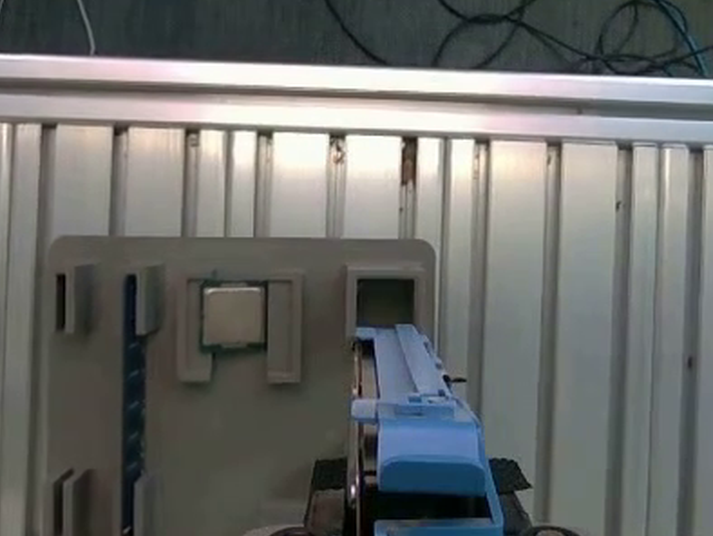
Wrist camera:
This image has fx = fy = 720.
Is the spot at pixel x=104, y=42 farther from the camera than the disk at pixel x=406, y=392, or is it the other way around?

The spot at pixel x=104, y=42.

What depth does the camera see the holder plate at pixel x=100, y=408 at? A rough figure will do.

392 mm.

I want the depth gap: how far behind the spot at pixel x=489, y=136 is the spot at pixel x=134, y=8? A rough figure will do.

828 mm.

Need depth of the processor chip at pixel x=228, y=314 from the camera. A rough figure will do.

380 mm.

what depth is the spot at pixel x=554, y=439 at
A rough figure will do.

401 mm.

